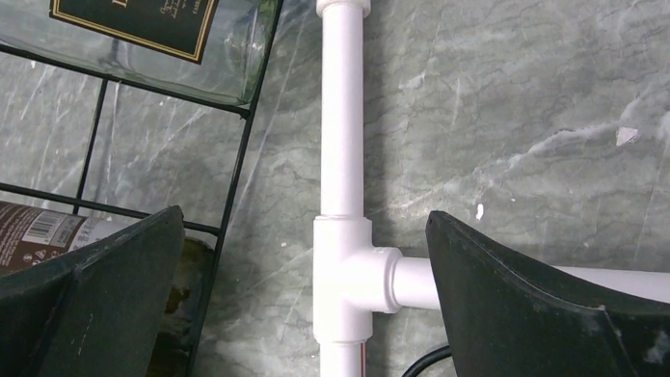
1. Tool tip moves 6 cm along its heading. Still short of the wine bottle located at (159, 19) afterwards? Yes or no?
yes
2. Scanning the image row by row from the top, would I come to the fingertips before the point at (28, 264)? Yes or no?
Yes.
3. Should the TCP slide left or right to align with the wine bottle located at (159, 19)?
My answer: left.
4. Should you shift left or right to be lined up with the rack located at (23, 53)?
From what I can see, left.
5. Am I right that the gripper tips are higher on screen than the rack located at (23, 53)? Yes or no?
No.
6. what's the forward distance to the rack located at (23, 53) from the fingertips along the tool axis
It's 13.3 cm.
